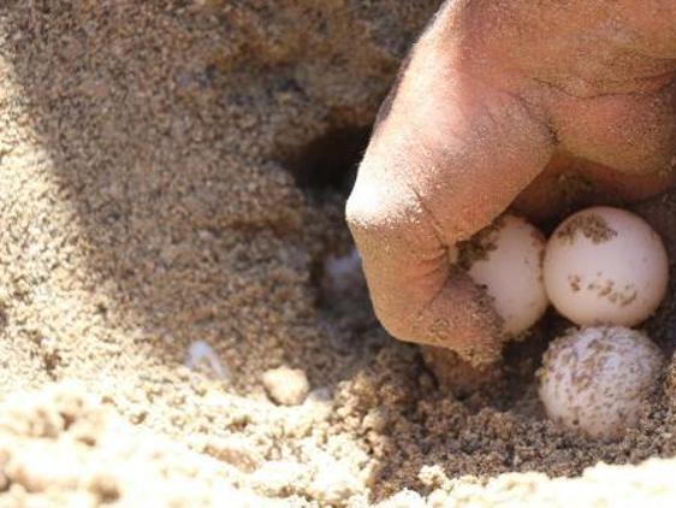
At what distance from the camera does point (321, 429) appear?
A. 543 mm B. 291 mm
A

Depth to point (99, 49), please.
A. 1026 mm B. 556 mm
B

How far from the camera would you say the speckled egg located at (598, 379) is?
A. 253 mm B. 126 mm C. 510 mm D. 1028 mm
C

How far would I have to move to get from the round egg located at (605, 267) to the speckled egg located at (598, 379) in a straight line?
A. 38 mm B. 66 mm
A

